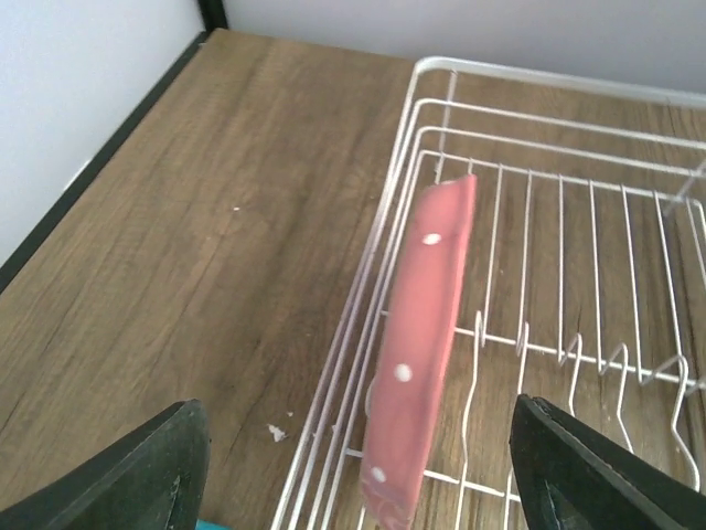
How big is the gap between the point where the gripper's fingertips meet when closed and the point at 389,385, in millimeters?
68

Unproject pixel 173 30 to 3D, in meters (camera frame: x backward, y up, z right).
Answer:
(-0.588, 0.328, -0.253)

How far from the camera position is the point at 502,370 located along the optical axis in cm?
35.1

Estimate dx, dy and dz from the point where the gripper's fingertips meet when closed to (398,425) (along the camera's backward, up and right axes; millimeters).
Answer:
(-65, -24, 15)

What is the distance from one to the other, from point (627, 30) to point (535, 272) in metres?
0.367

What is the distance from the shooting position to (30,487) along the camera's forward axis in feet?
0.983

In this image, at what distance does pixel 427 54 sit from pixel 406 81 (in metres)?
0.109

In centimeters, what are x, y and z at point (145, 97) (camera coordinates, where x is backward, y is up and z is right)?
(-55.7, 22.3, -27.7)

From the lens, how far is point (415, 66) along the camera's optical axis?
0.546 metres

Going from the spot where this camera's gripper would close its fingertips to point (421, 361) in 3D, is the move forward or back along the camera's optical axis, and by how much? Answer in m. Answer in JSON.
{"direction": "forward", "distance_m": 0.061}

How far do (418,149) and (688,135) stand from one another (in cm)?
31.9

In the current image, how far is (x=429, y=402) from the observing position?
154 mm

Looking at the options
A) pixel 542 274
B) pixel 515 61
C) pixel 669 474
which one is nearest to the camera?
pixel 669 474

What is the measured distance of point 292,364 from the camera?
35.4cm

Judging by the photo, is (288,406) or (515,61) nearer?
(288,406)

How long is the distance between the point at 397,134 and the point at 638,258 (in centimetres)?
27.6

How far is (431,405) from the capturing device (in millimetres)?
154

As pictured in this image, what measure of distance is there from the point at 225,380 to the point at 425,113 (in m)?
0.374

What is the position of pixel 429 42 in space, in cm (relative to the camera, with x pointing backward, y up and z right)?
(-60.7, 32.0, 10.2)

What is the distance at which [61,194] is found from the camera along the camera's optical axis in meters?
0.472

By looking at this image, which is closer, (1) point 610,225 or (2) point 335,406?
(2) point 335,406

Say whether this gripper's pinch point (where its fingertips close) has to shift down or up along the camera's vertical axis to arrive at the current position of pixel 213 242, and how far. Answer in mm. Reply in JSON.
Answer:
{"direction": "up", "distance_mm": 60}

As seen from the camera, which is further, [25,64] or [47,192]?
[47,192]

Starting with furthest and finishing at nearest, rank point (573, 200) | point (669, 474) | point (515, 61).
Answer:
1. point (515, 61)
2. point (573, 200)
3. point (669, 474)

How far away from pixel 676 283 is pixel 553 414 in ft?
1.316

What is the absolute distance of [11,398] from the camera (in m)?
0.339

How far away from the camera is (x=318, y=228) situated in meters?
0.427
